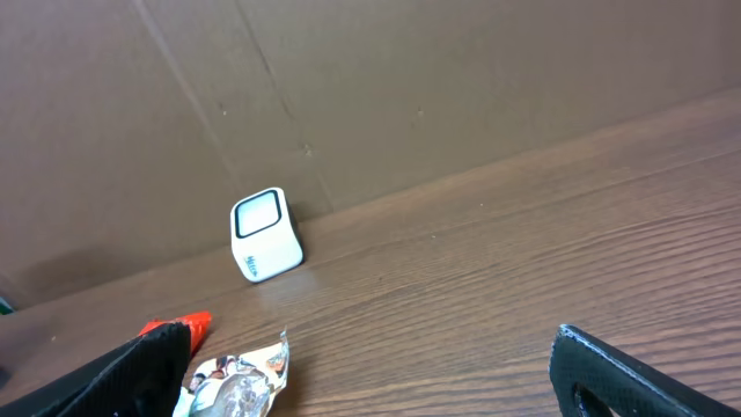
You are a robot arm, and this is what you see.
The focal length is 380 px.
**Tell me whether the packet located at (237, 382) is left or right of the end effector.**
left

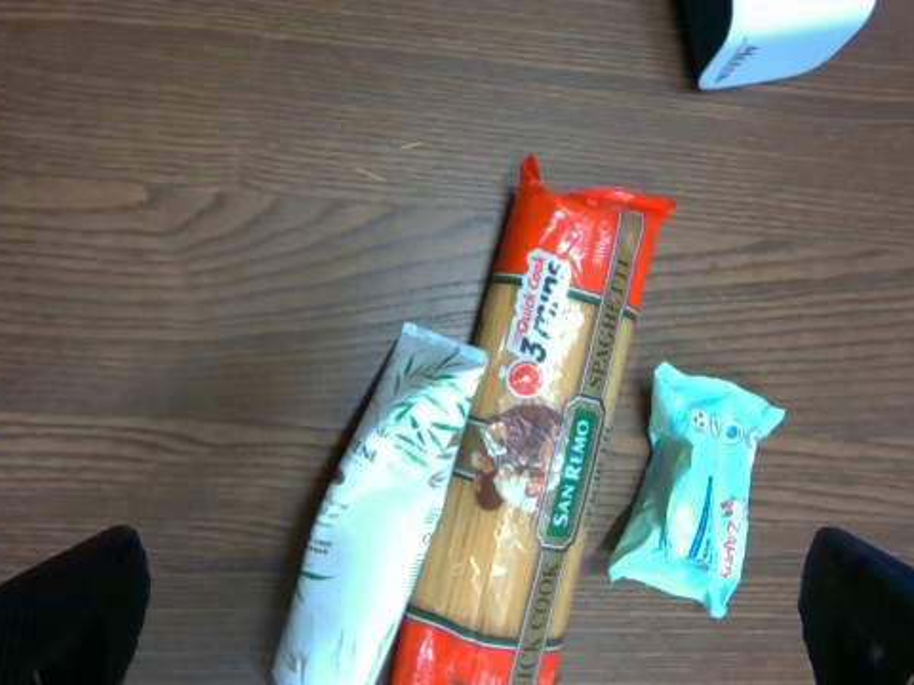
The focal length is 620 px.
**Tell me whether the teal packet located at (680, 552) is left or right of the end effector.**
right

